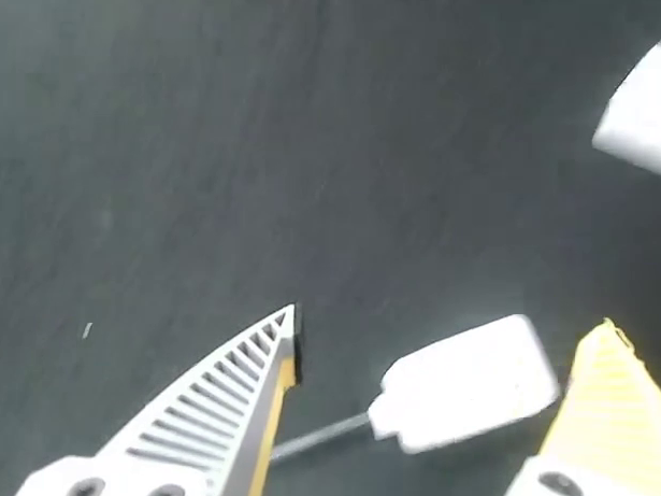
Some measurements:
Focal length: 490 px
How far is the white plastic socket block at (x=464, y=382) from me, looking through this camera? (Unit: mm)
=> 167 mm
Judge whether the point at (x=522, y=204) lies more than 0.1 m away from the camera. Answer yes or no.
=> Yes
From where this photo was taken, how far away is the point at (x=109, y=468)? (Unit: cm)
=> 7.3 cm
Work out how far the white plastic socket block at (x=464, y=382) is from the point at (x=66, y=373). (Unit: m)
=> 0.157 m
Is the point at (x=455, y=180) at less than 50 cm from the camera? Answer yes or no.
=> Yes
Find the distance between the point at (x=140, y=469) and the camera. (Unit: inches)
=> 2.9 in
